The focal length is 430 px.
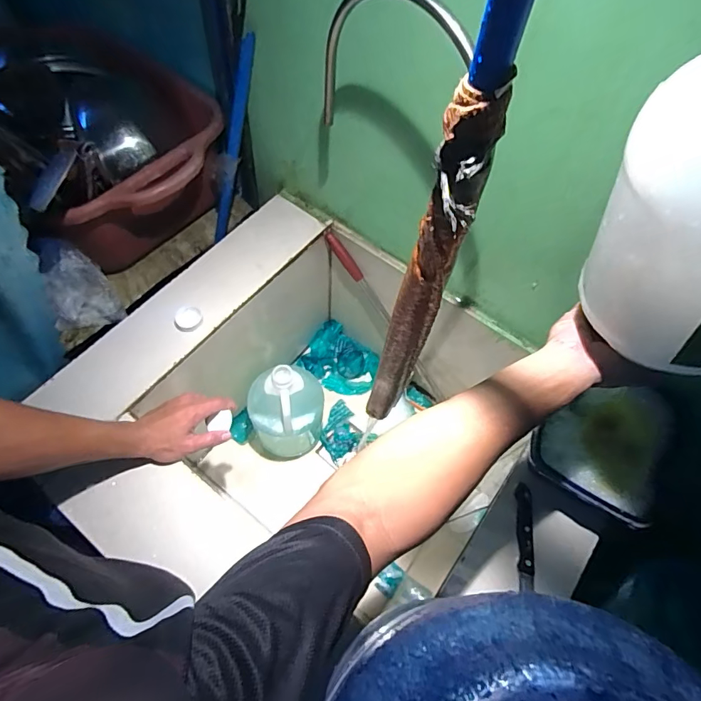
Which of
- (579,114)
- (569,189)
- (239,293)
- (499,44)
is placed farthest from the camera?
(239,293)

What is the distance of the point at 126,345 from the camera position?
26.72 inches

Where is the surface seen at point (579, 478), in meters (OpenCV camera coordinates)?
(0.283, 0.159, 0.536)

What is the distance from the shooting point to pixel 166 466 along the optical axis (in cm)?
60.6

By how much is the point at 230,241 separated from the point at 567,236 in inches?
21.61

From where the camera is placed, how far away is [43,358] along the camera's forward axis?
69.1cm

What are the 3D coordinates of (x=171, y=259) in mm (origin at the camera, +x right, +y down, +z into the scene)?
(-343, -175, 831)

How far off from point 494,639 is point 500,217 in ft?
1.567

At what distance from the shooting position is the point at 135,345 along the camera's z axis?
67.9cm

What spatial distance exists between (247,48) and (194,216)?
33.6 cm

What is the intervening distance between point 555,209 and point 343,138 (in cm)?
34.9

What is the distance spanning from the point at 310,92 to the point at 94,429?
0.568 m

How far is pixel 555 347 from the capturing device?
0.408 m

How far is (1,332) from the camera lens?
648mm

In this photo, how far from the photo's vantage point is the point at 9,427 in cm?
41.8

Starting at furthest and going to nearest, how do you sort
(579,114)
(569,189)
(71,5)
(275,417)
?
(71,5) → (275,417) → (569,189) → (579,114)

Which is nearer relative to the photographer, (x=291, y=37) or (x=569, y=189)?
(x=569, y=189)

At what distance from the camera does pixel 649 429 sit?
0.570 meters

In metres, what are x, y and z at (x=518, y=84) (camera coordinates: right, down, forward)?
(0.167, -0.265, 0.432)

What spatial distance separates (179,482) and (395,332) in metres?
0.380

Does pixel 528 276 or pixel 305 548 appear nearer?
pixel 305 548

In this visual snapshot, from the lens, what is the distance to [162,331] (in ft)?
2.274

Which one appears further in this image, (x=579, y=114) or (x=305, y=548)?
(x=579, y=114)
